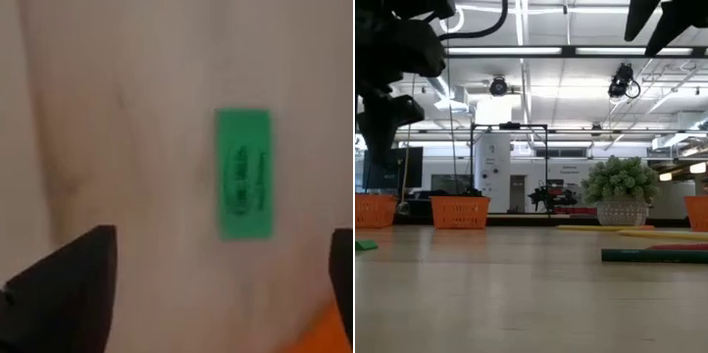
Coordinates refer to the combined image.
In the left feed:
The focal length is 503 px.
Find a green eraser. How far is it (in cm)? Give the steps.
Position in the image: (243, 175)
Edges: (244, 109), (244, 239)
Span in the image = 239 - 109 = 130 px
Physical span ≈ 5.1 cm
Distance from the camera = focal length · physical span / span in the image = 503 · 5.1 / 130 = 19.7 cm
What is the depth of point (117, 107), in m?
0.185
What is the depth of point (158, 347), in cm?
19.8
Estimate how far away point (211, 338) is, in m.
0.202
